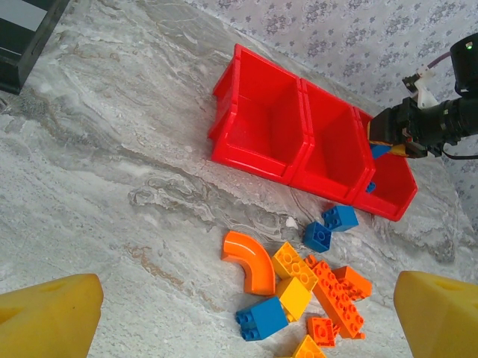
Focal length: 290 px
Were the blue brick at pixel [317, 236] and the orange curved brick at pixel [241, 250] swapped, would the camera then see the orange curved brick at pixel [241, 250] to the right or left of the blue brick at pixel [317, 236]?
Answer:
right
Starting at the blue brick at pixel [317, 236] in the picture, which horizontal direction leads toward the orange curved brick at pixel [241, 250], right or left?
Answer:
left
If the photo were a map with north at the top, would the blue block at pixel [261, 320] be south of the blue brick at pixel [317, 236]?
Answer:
yes
